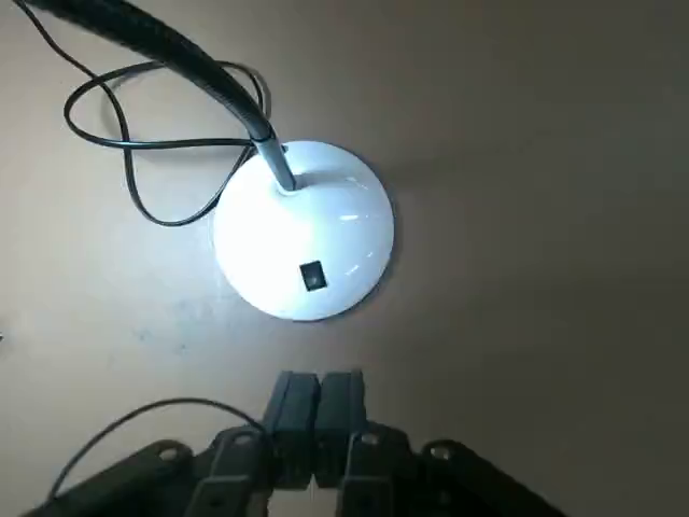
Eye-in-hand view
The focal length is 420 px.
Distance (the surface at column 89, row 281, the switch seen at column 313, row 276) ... 18 centimetres
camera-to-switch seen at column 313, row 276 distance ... 31 centimetres
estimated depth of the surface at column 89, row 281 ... 33 centimetres
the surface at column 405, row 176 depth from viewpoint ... 33 centimetres
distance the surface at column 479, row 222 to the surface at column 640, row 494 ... 24 centimetres
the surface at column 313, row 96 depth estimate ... 34 centimetres
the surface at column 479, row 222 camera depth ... 33 centimetres
